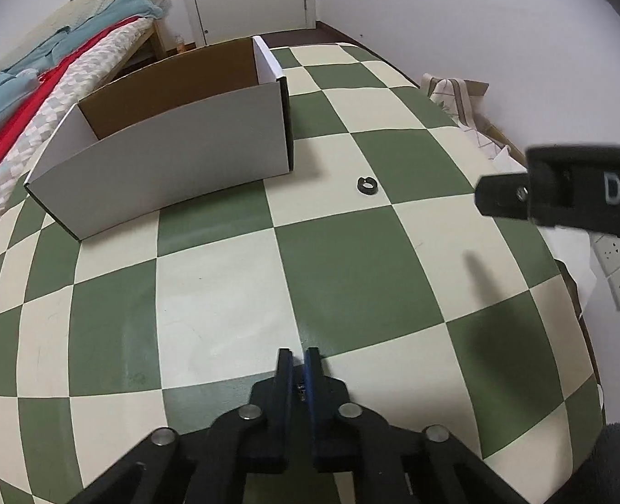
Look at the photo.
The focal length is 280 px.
Comparing point column 94, row 246 with point column 359, row 359, the object at greater depth is point column 94, row 246.
The distance from point column 359, row 359 to point column 169, row 229 is 5.5 in.
The picture puts point column 142, row 400 at a depth of 4.4 in.
Depth-wise, of point column 195, row 247 and point column 469, row 393, the nearer is point column 469, row 393.
Between point column 508, row 377 and point column 169, row 229, the nearer to the camera turns out to be point column 508, row 377.
